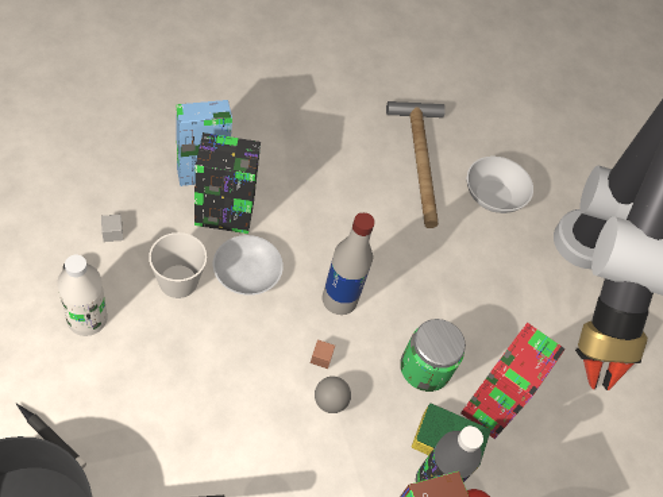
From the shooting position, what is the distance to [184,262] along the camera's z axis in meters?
1.380

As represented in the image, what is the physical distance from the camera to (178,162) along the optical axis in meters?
1.439

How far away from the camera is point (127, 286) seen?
1.355m

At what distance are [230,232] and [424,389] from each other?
0.420 meters

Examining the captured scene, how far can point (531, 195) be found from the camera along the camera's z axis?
1.529 meters

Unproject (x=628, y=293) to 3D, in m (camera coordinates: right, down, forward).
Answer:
(0.393, 0.060, 1.133)

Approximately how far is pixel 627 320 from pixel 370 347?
40.1 centimetres

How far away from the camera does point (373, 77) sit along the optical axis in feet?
5.530

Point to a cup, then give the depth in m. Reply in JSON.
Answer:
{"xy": [177, 264], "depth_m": 1.383}

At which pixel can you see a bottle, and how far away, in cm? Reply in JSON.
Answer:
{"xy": [454, 455], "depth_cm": 111.8}

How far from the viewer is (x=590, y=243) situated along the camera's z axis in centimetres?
147.8

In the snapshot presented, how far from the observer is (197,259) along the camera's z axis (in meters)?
1.354

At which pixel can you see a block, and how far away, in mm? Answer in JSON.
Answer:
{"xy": [322, 354], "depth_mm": 1308}

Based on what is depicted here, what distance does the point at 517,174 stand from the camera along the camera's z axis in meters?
1.568

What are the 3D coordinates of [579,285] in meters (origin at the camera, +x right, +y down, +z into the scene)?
(0.431, 0.064, 1.485)
